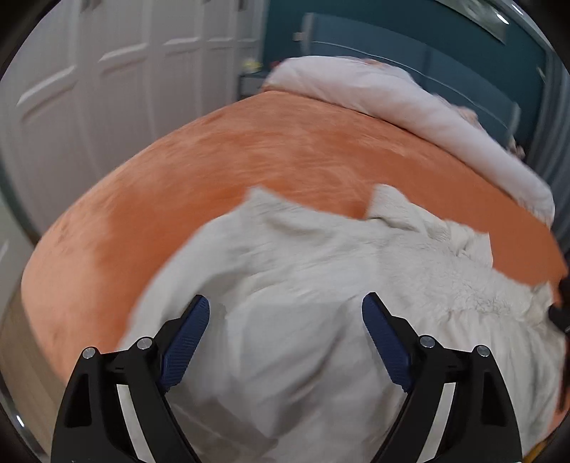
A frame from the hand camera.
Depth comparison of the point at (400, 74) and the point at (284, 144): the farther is the point at (400, 74).
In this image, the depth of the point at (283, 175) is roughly 14.2 inches.
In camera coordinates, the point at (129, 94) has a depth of 26.7 inches.
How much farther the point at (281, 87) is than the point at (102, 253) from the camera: 24.0 inches.
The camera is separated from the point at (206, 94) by 48.0 inches.
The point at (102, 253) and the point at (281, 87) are 37.7 inches apart.
